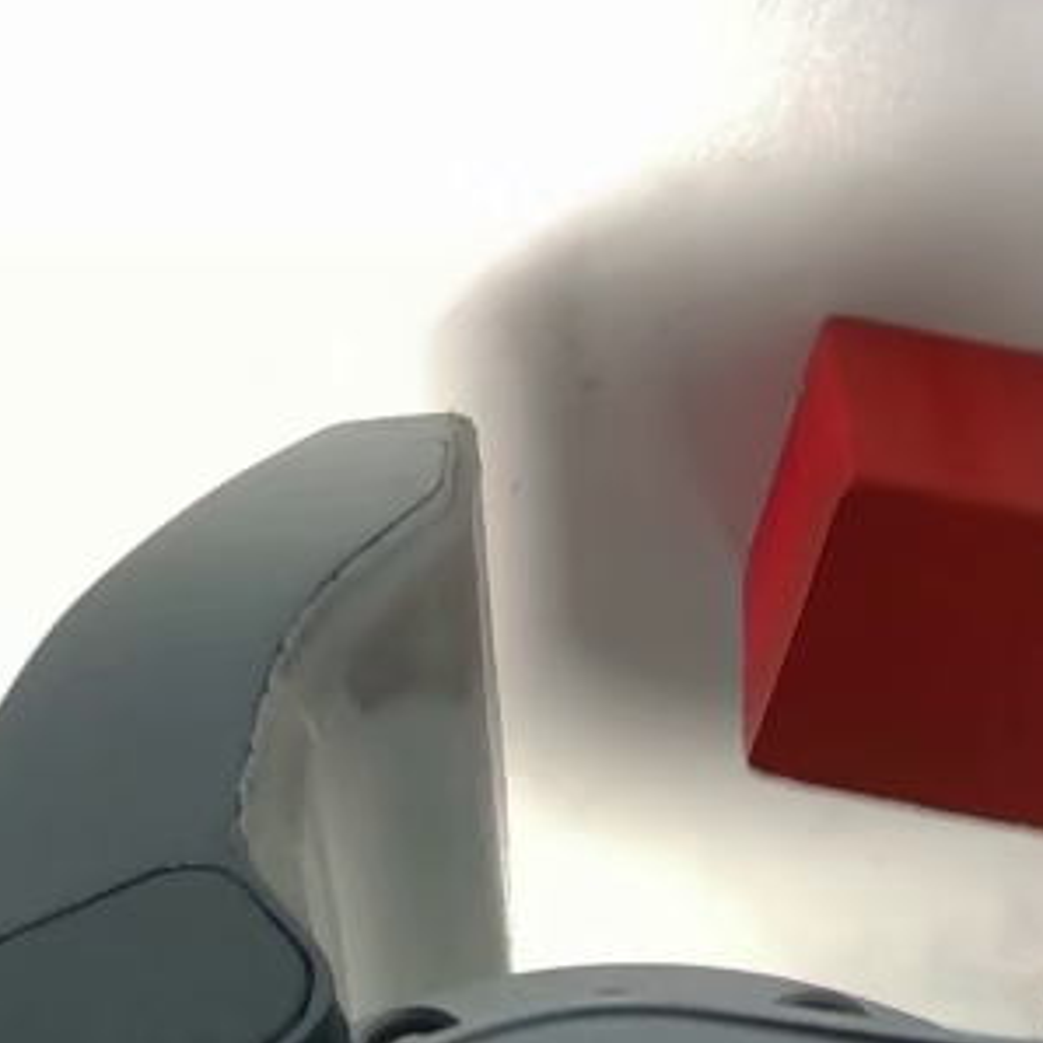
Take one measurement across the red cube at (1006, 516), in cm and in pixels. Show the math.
Real span ≈ 5.2 cm
Opposite edges: (948, 811), (1039, 355)
Apparent span = √((1039 − 948)² + (811 − 355)²) = 465 px
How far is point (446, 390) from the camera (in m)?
0.174
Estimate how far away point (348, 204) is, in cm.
16.2
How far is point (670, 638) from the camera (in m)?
0.192
